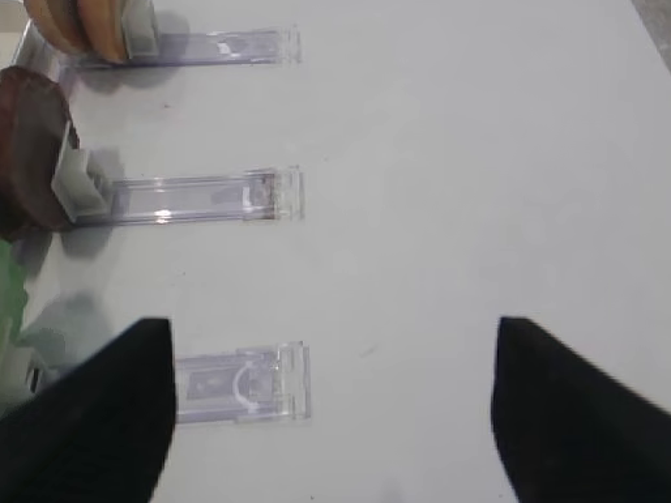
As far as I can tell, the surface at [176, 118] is 41 centimeters from the camera.
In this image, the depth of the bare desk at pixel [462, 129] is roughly 42 centimeters.
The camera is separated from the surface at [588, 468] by 9 centimeters.
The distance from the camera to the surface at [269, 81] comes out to 44 centimeters.
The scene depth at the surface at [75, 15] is 38 centimeters.
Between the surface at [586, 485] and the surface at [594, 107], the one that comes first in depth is the surface at [586, 485].
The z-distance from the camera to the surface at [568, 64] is 46 centimeters.
